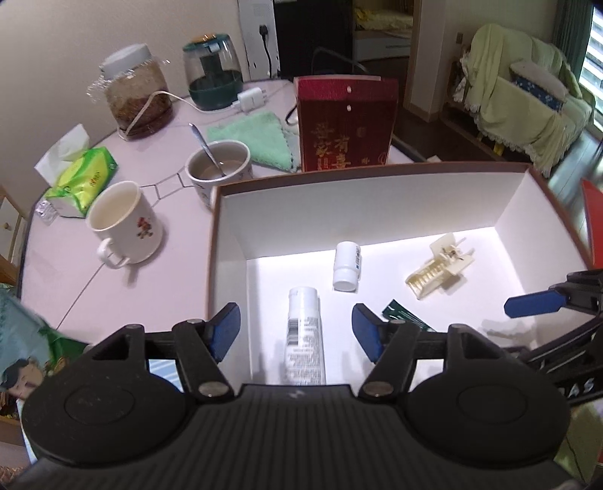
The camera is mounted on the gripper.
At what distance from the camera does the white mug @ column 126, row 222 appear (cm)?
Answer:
28cm
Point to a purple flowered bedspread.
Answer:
I can't see the purple flowered bedspread here.
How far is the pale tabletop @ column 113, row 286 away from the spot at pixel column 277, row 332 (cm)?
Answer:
23cm
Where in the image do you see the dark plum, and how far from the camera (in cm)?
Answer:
I can't see the dark plum here.
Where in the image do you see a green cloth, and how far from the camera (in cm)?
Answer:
column 260, row 139, 44cm
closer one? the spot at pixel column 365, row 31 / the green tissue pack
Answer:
The green tissue pack
